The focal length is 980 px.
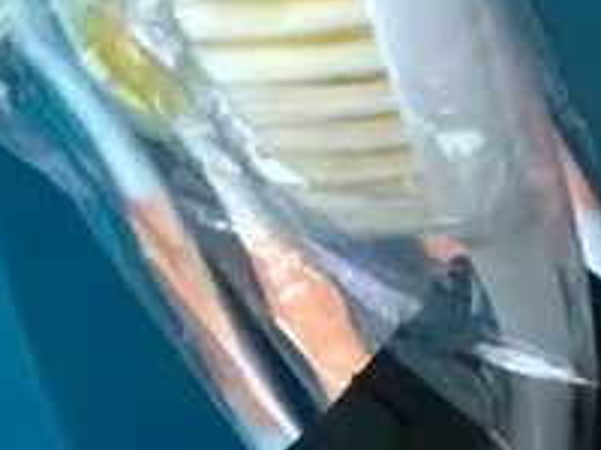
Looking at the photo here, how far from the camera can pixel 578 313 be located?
0.088m

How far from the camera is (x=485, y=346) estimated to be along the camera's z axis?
8.2 cm

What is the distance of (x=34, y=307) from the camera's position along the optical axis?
18.0 cm

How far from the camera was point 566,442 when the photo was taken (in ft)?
0.269

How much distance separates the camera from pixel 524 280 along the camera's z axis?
82 mm

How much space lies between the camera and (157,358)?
0.194 metres

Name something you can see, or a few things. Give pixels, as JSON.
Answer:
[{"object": "handle", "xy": [521, 373]}]

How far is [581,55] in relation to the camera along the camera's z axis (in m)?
0.150
